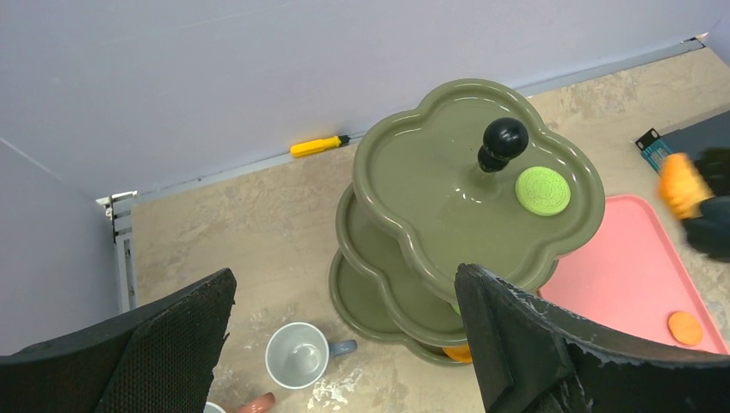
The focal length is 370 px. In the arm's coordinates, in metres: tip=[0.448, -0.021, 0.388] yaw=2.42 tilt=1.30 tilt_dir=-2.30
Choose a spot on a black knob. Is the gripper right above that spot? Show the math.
Black knob: at (505, 141)
Spot straight below the gripper: (359, 358)
Offset right in the image ≈ 0.098 m
Offset up in the image ≈ 0.106 m
Image right, in the arm's axes = (cos(yaw), sin(yaw)) = (cos(2.42), sin(2.42)) = (-0.751, 0.661)
Image up, in the arm's axes = (-sin(yaw), cos(yaw)) = (-0.661, -0.751)
Move = offset right × image right + offset up × image up = 0.098 × (-0.751, 0.661) + 0.106 × (-0.661, -0.751) = (-0.144, -0.015) m
Goal = tip + move = (0.448, -0.021) + (-0.144, -0.015) = (0.304, -0.036) m
Distance to move = √((-0.144)² + (-0.015)²) = 0.145 m
Lined up (within 0.02 m)? 0.145 ≥ 0.02, so no
